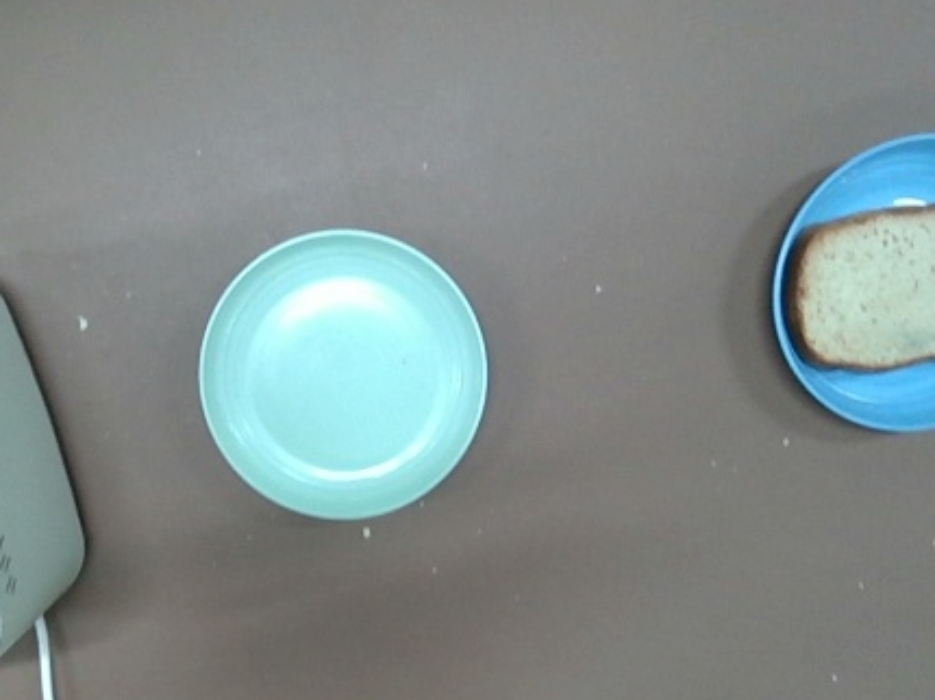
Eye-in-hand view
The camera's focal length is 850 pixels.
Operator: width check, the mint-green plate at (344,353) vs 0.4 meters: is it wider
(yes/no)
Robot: no
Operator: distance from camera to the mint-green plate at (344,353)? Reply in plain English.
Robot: 0.596 meters from the camera.
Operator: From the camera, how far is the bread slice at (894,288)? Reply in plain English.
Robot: Close to 0.568 meters.
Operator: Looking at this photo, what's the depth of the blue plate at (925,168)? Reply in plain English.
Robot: It's 0.573 meters away.
